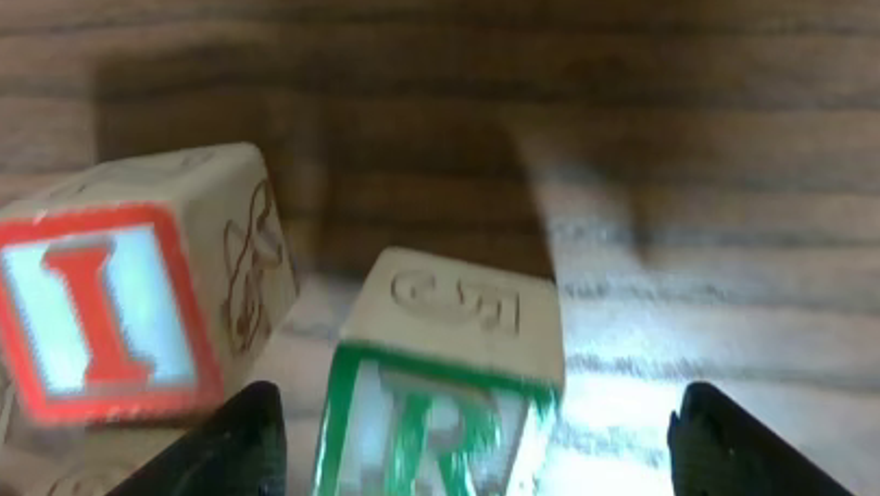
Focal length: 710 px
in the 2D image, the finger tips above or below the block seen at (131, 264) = below
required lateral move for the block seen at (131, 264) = left
